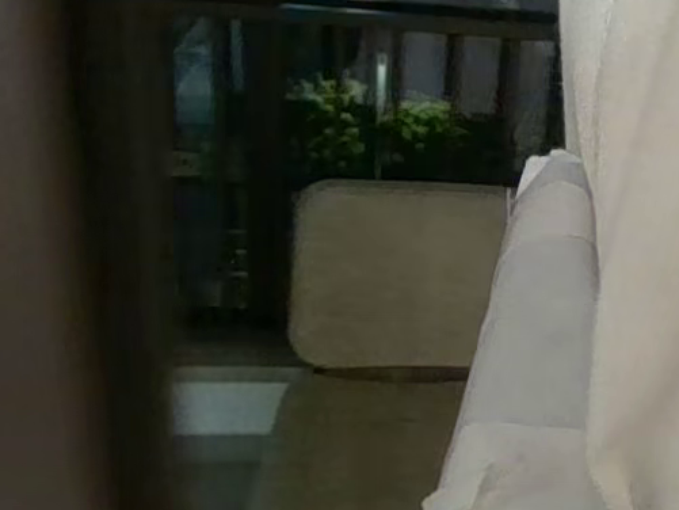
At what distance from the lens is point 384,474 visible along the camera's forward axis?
152.0 cm

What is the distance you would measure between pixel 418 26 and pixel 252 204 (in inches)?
20.61

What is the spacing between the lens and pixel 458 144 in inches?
73.58

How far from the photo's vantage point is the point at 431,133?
6.116ft

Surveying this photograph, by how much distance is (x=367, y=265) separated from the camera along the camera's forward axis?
1.718 metres

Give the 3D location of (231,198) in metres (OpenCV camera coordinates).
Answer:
(-0.221, -0.121, 1.958)

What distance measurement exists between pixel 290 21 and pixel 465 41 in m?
0.349

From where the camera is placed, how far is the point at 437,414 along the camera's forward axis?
1.666 m

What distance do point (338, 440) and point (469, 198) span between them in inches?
20.22

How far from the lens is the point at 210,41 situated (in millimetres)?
1808

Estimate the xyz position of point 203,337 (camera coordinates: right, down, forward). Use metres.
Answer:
(-0.287, 0.181, 2.046)

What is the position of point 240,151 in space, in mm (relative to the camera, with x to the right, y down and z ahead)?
(-197, -217, 1909)

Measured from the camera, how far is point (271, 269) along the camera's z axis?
79.66 inches

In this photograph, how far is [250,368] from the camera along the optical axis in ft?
6.511

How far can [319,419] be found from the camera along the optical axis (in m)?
1.660
